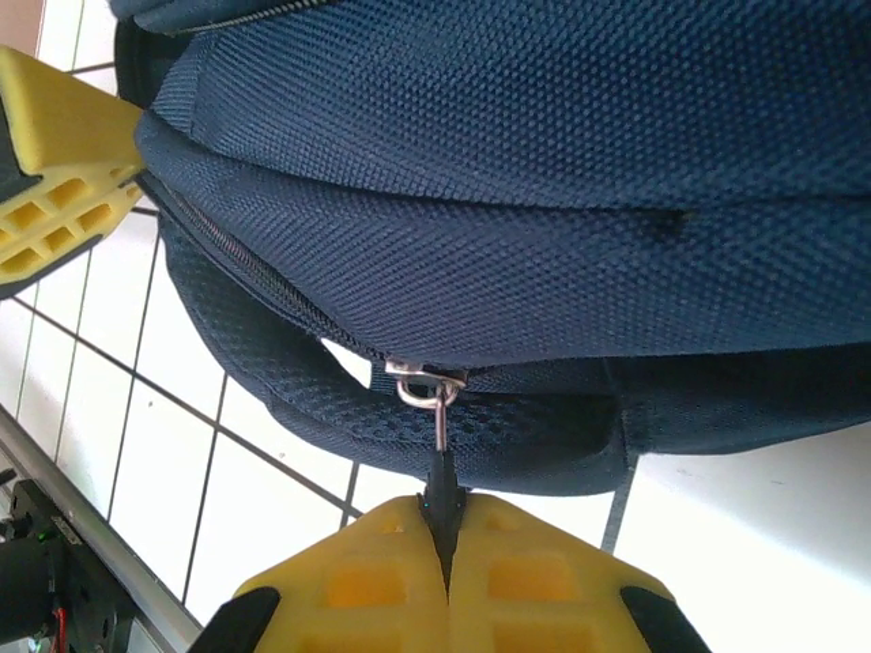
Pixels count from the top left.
For the TCP to aim directly at the metal slider at column 422, row 370, the required in-plane correction is 0.4 centimetres left and 2.3 centimetres up.
The forward distance from the fingertips along the approach axis to the metal slider at column 422, row 370 is 1.5 centimetres.
